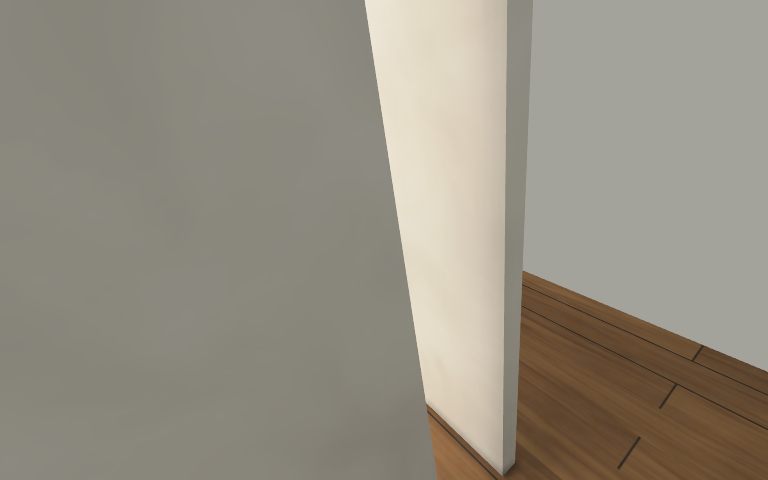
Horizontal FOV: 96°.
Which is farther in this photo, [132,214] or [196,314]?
[196,314]

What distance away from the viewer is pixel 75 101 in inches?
10.61

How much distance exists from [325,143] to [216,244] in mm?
163

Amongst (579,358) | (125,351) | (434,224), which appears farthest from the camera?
(579,358)

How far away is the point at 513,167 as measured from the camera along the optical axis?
598mm

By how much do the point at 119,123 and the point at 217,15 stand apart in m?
0.126

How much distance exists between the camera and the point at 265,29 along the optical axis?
33.1 cm

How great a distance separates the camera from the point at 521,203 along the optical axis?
25.47 inches

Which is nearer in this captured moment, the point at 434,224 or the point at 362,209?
the point at 362,209

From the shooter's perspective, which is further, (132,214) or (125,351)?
(125,351)

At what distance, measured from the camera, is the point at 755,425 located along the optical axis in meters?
1.046

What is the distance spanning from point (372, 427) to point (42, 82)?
24.52 inches

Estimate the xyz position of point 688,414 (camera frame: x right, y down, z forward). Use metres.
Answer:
(0.968, 0.555, 1.104)

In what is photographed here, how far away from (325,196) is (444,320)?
63.3cm

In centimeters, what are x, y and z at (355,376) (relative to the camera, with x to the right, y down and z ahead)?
(-4.5, 21.7, 55.2)

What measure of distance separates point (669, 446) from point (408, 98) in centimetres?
124.9

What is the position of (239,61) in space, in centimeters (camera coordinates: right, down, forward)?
(-13.6, -16.8, 32.6)

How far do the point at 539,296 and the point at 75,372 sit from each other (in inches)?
67.94

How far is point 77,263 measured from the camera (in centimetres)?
30.1

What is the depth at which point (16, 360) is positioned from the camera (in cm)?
29.6

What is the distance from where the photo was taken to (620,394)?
1196 millimetres

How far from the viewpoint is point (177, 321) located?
36.5 cm

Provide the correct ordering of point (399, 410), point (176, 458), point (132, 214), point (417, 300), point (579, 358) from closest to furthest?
1. point (132, 214)
2. point (176, 458)
3. point (399, 410)
4. point (417, 300)
5. point (579, 358)
